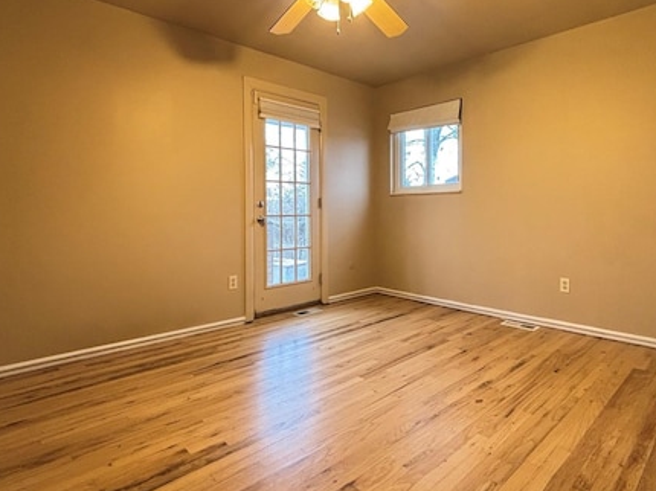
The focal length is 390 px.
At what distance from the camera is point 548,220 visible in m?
3.07

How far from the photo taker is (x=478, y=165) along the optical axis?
350cm

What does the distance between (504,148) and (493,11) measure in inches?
46.3

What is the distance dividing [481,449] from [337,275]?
2741 millimetres

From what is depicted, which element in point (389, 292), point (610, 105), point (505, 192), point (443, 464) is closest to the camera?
point (443, 464)

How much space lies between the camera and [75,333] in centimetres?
280

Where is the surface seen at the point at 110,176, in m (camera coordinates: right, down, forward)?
(-1.51, -0.51, 2.85)

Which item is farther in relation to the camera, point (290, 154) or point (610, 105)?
point (290, 154)

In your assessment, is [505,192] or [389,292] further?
[389,292]

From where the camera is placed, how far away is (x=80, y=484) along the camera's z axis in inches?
63.1

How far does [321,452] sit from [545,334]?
7.08 ft

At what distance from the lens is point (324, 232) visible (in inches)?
161

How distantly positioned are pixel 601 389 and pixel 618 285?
106 cm

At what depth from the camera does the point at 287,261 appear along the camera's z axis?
3872 mm

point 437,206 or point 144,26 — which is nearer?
point 144,26

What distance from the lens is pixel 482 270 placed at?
11.7ft

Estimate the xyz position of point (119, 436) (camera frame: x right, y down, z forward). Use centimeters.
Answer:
(-90, 83, 190)

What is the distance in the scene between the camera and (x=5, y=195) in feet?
8.26

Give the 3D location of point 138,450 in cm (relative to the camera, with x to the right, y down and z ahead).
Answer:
(-78, 84, 179)

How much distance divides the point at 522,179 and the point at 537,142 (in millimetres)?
331

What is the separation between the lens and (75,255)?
2769mm

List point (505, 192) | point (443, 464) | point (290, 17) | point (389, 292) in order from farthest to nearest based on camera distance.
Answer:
point (389, 292) > point (505, 192) > point (290, 17) > point (443, 464)

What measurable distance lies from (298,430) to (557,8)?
10.3 feet
